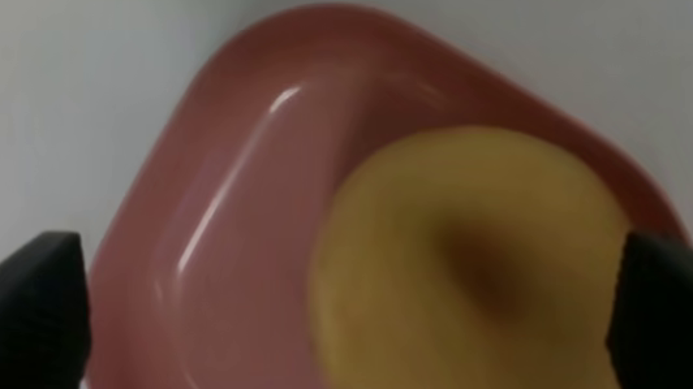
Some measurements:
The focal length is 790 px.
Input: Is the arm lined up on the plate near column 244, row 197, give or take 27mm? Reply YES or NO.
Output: NO
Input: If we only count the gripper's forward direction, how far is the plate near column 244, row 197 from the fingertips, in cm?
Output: Approximately 9.6cm
